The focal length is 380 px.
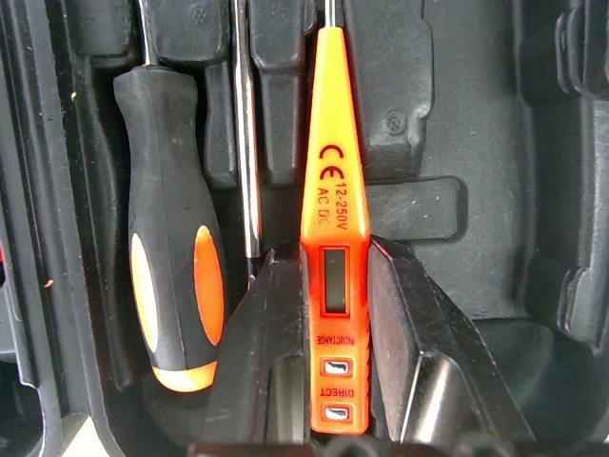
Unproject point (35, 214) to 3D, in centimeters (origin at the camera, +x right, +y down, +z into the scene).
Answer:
(-6.2, -0.4, 8.7)

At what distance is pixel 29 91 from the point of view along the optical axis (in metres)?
0.08

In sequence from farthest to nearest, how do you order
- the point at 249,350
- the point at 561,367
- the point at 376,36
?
the point at 561,367 → the point at 376,36 → the point at 249,350

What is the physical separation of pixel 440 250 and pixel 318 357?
4.8 cm

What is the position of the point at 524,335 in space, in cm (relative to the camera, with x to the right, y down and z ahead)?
(6.7, 3.2, 11.4)

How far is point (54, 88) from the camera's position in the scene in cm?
8.3

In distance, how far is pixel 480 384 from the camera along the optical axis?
0.182 ft

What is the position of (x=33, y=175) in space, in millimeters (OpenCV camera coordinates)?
(-62, -13, 85)

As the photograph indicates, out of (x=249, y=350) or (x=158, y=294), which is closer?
(x=249, y=350)

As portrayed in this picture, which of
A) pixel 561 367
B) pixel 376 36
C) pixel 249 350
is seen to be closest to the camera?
pixel 249 350

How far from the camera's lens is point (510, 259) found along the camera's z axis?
0.11 meters

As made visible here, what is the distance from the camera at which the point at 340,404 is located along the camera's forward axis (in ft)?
0.33

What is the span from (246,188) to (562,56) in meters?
0.09

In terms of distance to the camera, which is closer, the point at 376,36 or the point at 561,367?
the point at 376,36

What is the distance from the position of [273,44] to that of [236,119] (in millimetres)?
19

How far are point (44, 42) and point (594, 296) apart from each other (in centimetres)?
14.5

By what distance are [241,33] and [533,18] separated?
0.247ft

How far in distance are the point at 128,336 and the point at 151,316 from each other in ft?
0.05

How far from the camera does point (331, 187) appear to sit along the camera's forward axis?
0.296 feet

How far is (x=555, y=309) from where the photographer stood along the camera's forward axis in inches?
3.98

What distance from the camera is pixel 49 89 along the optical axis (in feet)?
0.27

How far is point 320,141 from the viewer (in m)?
0.09

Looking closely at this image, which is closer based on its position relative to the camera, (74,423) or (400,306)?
(400,306)
